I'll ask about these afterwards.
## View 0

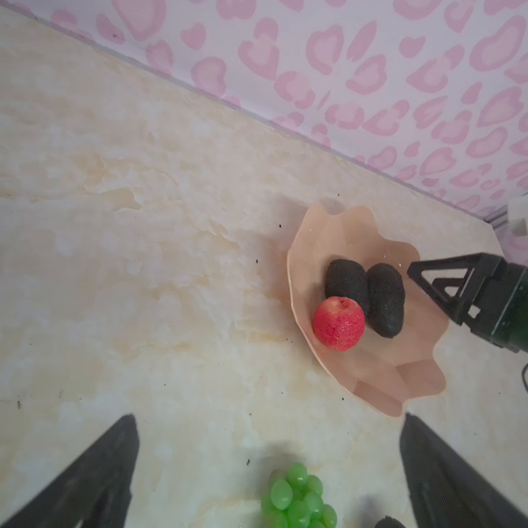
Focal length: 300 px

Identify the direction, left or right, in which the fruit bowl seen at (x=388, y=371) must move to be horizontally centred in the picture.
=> left
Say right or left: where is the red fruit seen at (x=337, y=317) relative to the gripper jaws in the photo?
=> right
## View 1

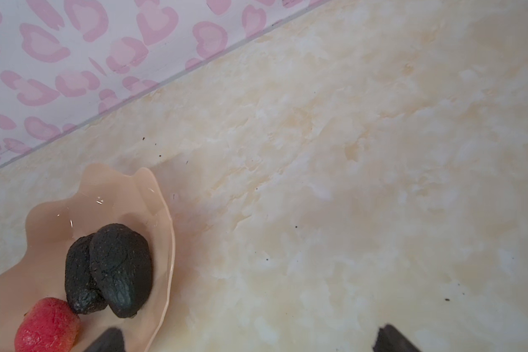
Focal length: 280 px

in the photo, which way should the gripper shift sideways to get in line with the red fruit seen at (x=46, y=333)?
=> left
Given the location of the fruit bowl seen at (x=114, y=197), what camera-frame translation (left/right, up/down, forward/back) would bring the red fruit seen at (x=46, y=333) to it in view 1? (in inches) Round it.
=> right: 1, up: 5 and forward: 3
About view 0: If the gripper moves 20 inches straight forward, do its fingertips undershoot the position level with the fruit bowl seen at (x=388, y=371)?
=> no
